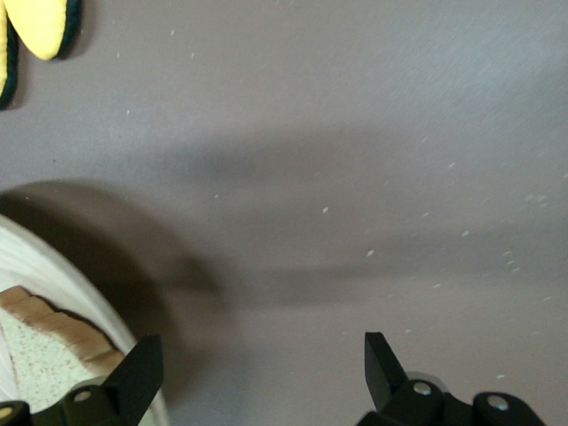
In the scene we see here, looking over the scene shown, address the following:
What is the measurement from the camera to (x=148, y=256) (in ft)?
0.868

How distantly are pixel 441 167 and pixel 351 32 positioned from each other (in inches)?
3.79

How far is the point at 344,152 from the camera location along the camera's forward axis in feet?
0.710

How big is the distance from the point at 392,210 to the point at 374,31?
4.22 inches

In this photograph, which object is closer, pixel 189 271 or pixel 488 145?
pixel 488 145

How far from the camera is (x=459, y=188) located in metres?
0.209

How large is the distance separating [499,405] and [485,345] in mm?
163

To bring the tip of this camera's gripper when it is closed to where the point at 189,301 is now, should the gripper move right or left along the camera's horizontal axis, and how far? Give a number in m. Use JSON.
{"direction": "left", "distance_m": 0.065}

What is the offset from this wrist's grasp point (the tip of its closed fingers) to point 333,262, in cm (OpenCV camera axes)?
(4.3, -2.7, 7.3)

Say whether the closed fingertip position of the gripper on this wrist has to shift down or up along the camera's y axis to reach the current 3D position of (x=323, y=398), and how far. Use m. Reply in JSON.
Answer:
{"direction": "down", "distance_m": 0.085}

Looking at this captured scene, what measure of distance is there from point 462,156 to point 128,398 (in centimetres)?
20.7

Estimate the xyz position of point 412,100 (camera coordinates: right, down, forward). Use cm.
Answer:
(7.4, -6.7, 20.2)

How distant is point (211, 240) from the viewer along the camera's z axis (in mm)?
250

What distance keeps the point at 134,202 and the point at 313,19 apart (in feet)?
0.576

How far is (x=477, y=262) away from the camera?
8.59 inches

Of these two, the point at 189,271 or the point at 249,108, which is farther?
the point at 189,271

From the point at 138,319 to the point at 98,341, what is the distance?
87 millimetres

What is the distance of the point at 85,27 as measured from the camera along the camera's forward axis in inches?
8.97

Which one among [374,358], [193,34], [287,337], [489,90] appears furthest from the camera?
[287,337]

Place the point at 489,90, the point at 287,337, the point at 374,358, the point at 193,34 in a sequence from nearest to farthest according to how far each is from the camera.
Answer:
the point at 374,358 → the point at 489,90 → the point at 193,34 → the point at 287,337

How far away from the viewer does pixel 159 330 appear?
281 millimetres

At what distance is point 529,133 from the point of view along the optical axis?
19.4 cm

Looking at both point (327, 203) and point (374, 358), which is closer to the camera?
point (374, 358)

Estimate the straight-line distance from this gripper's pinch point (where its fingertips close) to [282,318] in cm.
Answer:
9.4

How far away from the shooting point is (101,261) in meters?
0.274

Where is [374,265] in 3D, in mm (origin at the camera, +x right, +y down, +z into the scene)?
(60, 35, 232)

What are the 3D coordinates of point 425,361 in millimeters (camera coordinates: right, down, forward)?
(99, 105, 243)
